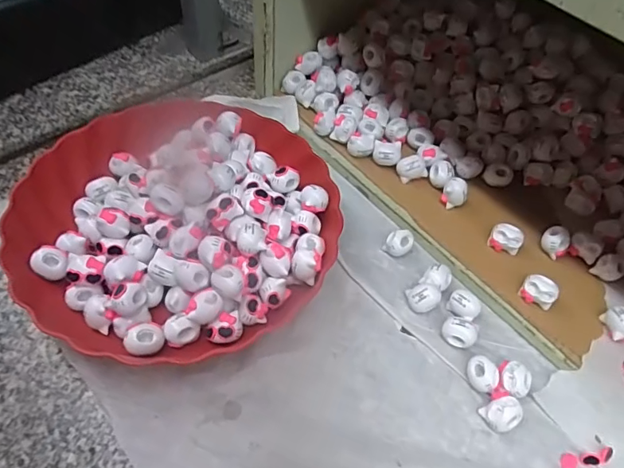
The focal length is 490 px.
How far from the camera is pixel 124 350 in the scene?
0.339m

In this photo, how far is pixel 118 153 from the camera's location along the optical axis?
1.467 ft

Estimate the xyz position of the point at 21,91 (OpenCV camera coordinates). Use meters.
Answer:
(-0.297, -0.145, 0.506)

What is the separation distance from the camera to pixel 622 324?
364 millimetres

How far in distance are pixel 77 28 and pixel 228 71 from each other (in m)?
0.161

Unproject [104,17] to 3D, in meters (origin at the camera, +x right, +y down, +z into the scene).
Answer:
(-0.224, -0.233, 0.534)

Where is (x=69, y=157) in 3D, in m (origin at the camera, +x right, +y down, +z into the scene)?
(-0.202, -0.063, 0.412)

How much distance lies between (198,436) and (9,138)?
0.346 metres

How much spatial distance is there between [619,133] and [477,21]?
0.596 ft

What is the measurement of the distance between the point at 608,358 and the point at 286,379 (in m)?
0.240

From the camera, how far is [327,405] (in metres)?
0.343

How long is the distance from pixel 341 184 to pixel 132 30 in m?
0.315

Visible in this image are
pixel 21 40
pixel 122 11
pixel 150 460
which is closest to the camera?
pixel 150 460

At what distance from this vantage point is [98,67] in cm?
54.7

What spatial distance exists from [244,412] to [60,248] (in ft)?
0.613

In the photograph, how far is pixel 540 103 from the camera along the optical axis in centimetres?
47.7

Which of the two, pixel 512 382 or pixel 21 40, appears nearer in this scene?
pixel 512 382

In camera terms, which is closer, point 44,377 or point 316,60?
point 44,377

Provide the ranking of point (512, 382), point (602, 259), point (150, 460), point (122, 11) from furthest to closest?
point (122, 11) → point (602, 259) → point (512, 382) → point (150, 460)

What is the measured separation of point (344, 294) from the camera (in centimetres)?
39.7

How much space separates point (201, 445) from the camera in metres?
0.318

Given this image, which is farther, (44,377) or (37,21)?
(37,21)

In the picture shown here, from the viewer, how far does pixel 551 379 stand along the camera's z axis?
0.362 metres
